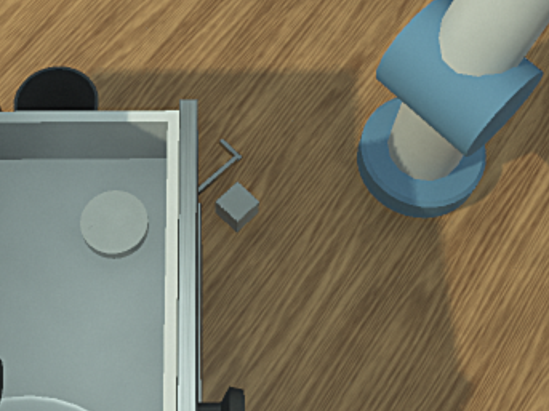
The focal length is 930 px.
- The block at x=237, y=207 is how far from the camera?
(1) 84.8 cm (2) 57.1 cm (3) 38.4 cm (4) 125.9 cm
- (1) 84.8 cm
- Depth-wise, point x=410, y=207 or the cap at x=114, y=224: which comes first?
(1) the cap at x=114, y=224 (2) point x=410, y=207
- (1) the cap at x=114, y=224
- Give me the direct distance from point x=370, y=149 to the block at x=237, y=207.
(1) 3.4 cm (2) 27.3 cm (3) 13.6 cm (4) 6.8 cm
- (3) 13.6 cm
